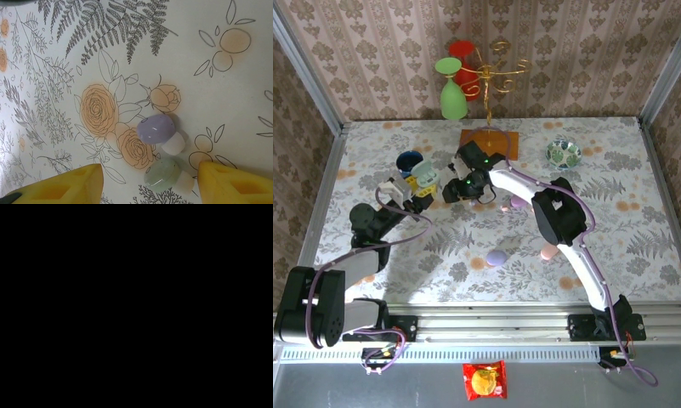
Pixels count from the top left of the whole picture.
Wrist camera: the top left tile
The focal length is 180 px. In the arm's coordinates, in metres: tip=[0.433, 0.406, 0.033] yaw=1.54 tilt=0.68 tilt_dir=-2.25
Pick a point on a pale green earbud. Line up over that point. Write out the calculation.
Pale green earbud: pixel (162, 174)
Going straight down, the gripper lands at: (156, 167)
Error right in the picture ≈ 0.004 m
Error up in the picture ≈ -0.003 m
Picture right, in the arm's axes = (cos(yaw), sin(yaw)) = (cos(1.54), sin(1.54)) = (0.031, 1.000)
Picture up, in the arm's axes = (-sin(yaw), cos(yaw)) = (-1.000, 0.031)
Move = error right * picture right + error up * picture up = 0.004 * (0.031, 1.000) + (-0.003) * (-1.000, 0.031) = (0.003, 0.004) m
Goal = tip + move = (0.433, 0.406) + (0.003, 0.004) = (0.436, 0.410) m
Distance to move = sqrt(0.003^2 + 0.004^2) = 0.005 m
Lined up to begin with (within 0.02 m)? 0.005 < 0.02, so yes
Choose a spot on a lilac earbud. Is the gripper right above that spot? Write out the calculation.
Lilac earbud: pixel (156, 128)
Going straight down, the gripper lands at: (156, 167)
Error right in the picture ≈ 0.003 m
Error up in the picture ≈ 0.022 m
Picture right, in the arm's axes = (cos(yaw), sin(yaw)) = (cos(1.54), sin(1.54)) = (0.031, 1.000)
Picture up, in the arm's axes = (-sin(yaw), cos(yaw)) = (-1.000, 0.031)
Move = error right * picture right + error up * picture up = 0.003 * (0.031, 1.000) + 0.022 * (-1.000, 0.031) = (-0.022, 0.004) m
Goal = tip + move = (0.433, 0.406) + (-0.022, 0.004) = (0.411, 0.410) m
Distance to move = sqrt((-0.022)^2 + 0.004^2) = 0.022 m
Lined up (within 0.02 m)? 0.022 >= 0.02, so no
